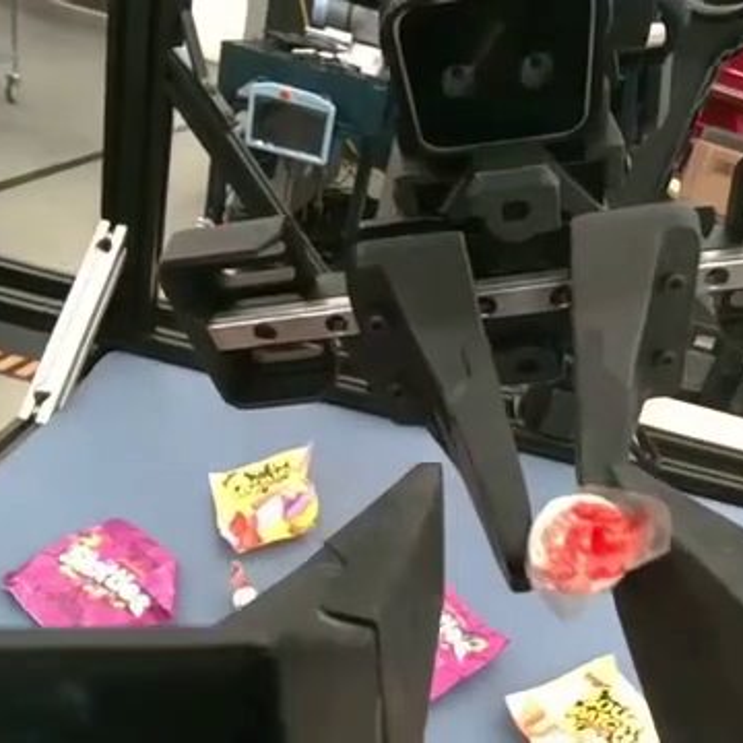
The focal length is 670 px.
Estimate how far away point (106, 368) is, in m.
0.50
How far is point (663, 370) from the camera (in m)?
0.18
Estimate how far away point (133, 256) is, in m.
0.50
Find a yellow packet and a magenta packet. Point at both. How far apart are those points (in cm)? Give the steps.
Yellow packet: pixel (265, 498), depth ≈ 40.2 cm
Magenta packet: pixel (95, 580), depth ≈ 34.0 cm
Difference in the image plane ≈ 7.6 cm
Depth difference = 40.2 - 34.0 = 6.2 cm
Distance = sqrt(difference in the image plane^2 + depth difference^2) = sqrt(7.6^2 + 6.2^2) = 9.8 cm
